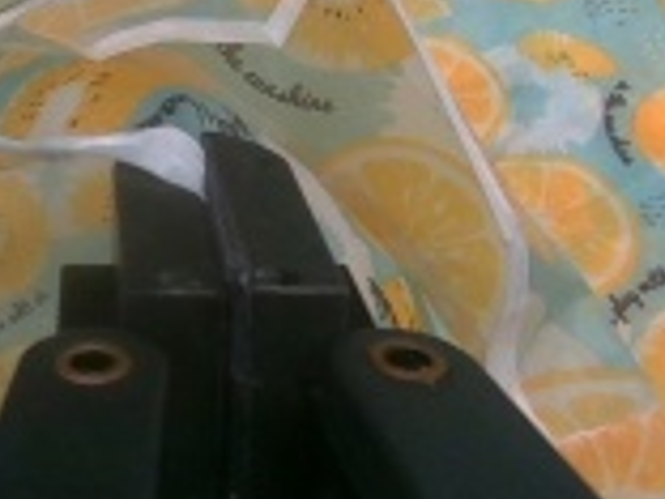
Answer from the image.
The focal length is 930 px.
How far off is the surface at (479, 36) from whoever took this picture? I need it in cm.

Approx. 32.6 cm

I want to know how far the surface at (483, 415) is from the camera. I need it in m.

Approx. 0.074 m

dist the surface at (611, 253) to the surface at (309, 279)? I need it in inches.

Approx. 8.5 in

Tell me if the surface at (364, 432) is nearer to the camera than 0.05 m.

No

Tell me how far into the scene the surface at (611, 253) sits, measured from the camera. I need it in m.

Approx. 0.287 m

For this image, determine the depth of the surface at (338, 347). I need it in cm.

Approx. 8.1 cm

